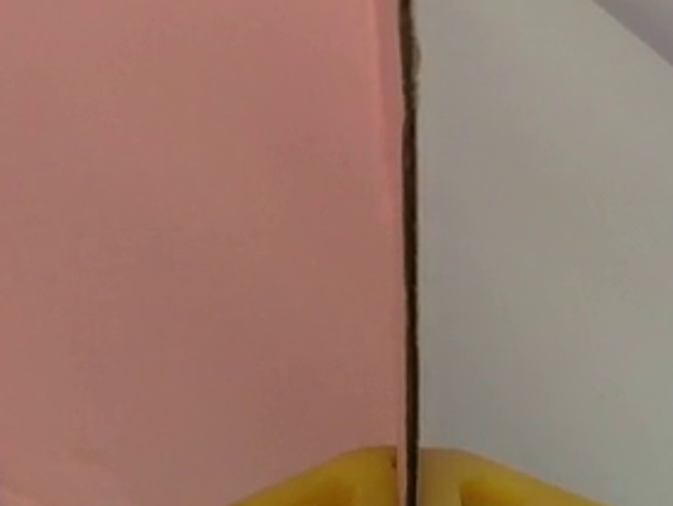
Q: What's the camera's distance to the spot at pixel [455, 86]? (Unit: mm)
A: Roughly 422 mm.
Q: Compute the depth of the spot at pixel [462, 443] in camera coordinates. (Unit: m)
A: About 0.316 m.
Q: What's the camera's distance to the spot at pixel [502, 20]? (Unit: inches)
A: 18.4 in, roughly.
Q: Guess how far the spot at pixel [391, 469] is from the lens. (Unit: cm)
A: I'd estimate 8.8 cm.
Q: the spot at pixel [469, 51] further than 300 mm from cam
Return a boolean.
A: True
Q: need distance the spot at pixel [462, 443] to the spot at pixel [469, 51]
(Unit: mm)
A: Roughly 205 mm.
